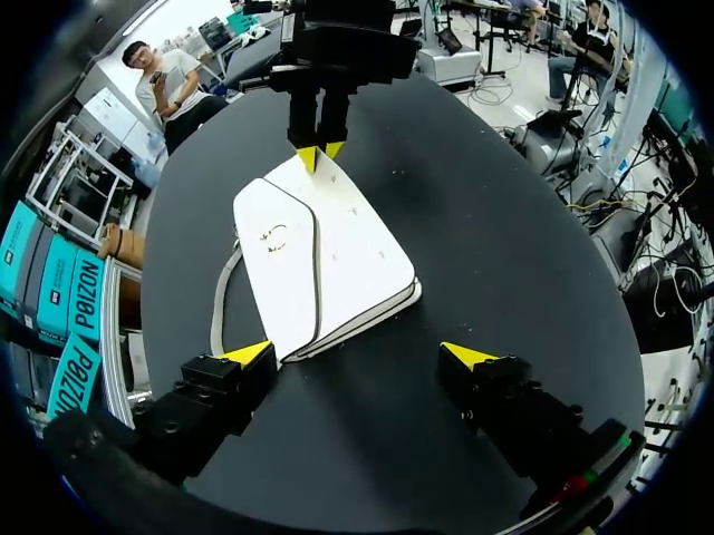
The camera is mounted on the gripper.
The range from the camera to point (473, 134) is 250mm.
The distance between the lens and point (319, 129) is 201mm.
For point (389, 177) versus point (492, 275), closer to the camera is point (492, 275).
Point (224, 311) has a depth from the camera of 258mm.
